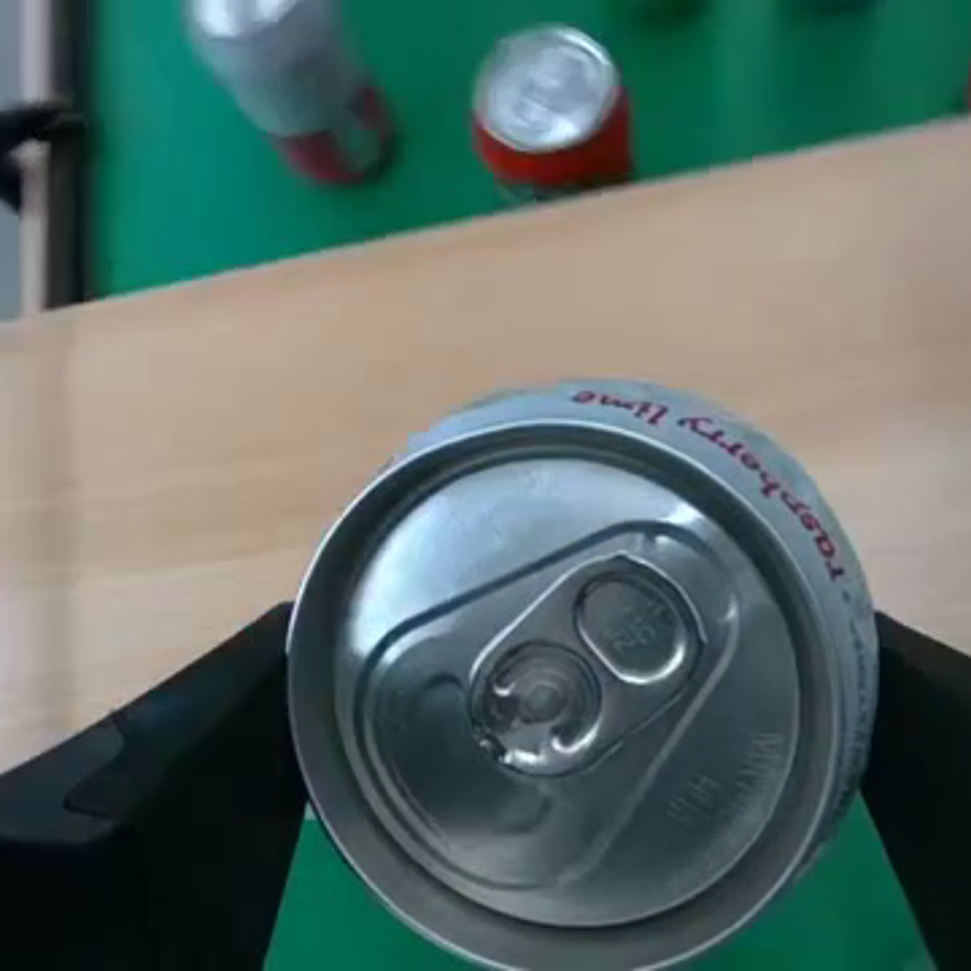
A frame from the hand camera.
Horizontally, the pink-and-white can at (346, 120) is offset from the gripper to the left.
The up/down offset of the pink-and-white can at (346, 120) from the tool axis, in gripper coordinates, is 3.3 inches up.
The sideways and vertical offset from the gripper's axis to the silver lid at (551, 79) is 0.3 inches right and 3.6 inches up.
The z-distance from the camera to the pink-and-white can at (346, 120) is 17.5 inches.
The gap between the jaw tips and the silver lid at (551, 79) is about 11.5 inches.
